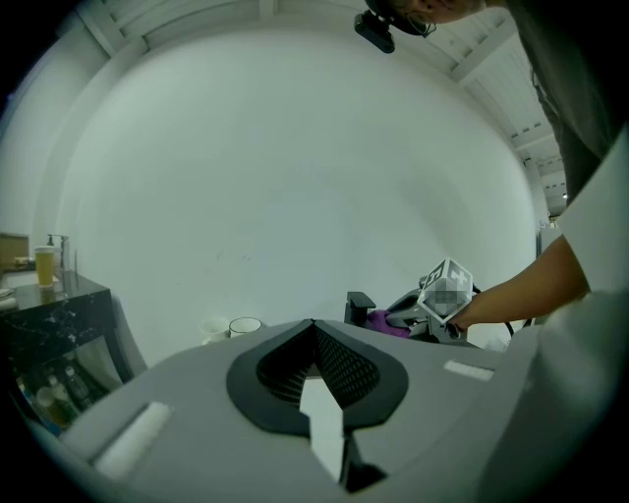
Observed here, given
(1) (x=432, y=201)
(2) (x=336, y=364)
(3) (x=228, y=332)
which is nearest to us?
(2) (x=336, y=364)

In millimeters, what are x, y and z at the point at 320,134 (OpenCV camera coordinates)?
(16, -347, 380)

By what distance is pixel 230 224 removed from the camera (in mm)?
351

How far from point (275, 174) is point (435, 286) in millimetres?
429

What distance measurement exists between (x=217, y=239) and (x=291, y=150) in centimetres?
31.4

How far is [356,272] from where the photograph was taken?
0.399 meters

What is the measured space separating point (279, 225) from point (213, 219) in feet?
0.592

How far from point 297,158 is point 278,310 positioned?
1.371 ft

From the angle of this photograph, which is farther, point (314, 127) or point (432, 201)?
point (432, 201)

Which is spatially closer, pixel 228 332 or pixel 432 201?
pixel 228 332

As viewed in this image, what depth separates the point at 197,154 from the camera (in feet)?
1.087

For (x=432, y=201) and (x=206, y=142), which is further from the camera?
(x=432, y=201)

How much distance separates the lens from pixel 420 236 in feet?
1.408

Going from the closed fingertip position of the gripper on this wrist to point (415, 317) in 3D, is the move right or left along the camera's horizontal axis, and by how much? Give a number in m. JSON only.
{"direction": "right", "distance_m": 0.181}

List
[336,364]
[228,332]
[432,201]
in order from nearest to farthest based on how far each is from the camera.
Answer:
1. [336,364]
2. [228,332]
3. [432,201]

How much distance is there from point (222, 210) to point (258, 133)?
0.254 metres

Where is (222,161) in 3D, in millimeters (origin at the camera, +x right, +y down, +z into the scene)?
(-263, -250, 345)

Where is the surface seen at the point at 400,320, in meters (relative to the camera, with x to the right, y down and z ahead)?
(0.180, 0.151, 0.271)

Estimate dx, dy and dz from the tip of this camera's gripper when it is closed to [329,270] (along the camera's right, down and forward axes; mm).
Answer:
(30, 3, 278)

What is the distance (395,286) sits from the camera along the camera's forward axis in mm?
418

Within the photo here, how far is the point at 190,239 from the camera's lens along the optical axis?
0.334 m

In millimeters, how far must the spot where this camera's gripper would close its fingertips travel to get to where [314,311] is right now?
297

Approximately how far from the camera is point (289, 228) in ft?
1.221

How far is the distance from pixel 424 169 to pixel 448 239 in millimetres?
276

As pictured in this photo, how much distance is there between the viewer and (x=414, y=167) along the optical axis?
422mm

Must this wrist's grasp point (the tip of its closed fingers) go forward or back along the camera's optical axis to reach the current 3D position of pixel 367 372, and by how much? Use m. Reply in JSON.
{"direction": "back", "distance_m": 0.056}

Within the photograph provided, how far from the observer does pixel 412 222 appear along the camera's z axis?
42.4 cm
